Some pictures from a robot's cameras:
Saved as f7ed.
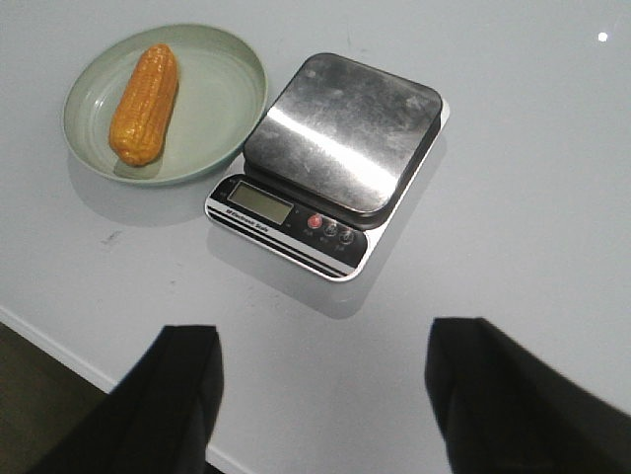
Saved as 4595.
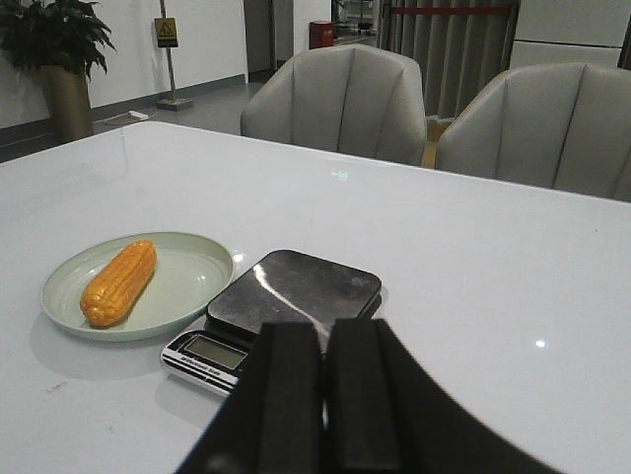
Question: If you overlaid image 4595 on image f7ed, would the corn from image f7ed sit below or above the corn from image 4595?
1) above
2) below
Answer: 1) above

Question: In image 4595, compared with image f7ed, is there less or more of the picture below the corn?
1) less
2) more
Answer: 1) less

